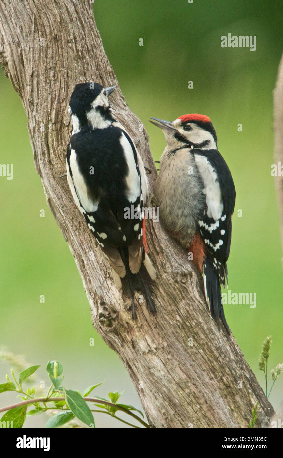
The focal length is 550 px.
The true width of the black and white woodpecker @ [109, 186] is 6.5 cm.
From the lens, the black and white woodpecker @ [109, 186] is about 47.0 cm away.
